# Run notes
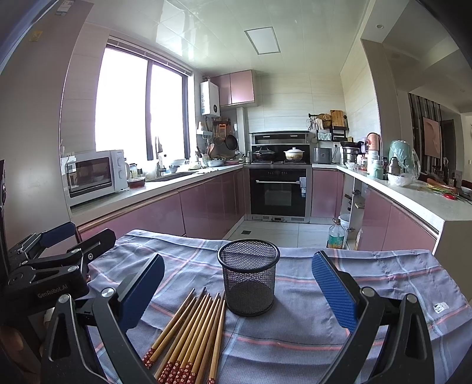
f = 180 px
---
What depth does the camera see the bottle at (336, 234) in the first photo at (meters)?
1.53
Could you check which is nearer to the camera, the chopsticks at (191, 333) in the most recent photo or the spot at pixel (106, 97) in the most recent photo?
chopsticks at (191, 333) in the most recent photo
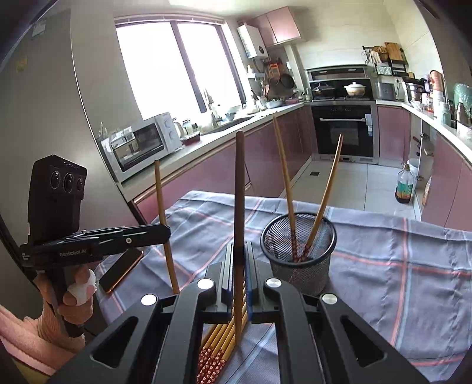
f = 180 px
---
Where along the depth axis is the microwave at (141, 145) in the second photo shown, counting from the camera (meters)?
0.84
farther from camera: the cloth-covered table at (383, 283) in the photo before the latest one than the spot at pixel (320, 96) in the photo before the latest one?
no
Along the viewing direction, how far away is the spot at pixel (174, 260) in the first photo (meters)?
0.40
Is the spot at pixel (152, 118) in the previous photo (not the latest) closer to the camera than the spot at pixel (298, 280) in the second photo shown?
no
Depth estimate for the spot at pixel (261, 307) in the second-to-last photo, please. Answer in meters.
0.24
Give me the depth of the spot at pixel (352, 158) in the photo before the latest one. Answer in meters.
1.65
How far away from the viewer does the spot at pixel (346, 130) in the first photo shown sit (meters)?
2.24
